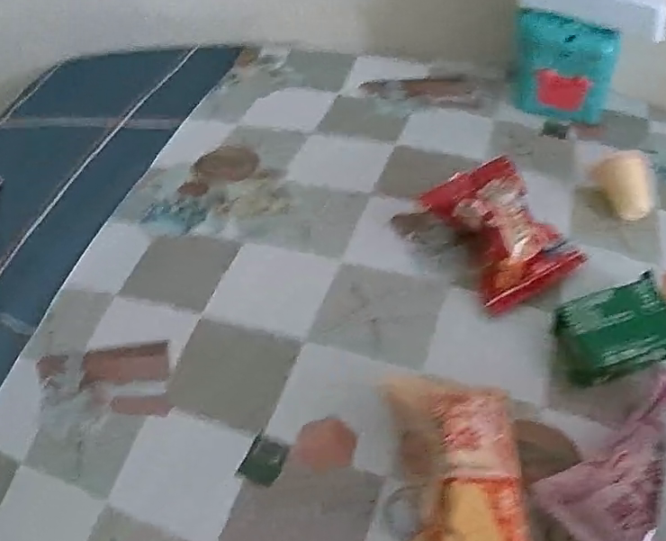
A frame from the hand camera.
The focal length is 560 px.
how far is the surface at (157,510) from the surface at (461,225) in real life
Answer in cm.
Around 22.9 centimetres
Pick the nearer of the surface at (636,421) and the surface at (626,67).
The surface at (636,421)
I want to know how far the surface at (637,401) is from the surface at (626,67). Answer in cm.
Around 32.6 centimetres
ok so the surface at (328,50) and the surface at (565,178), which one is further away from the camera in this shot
The surface at (328,50)
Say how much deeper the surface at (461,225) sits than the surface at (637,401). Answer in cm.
Around 5.8 centimetres
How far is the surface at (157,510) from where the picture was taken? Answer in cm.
Around 24.6 centimetres
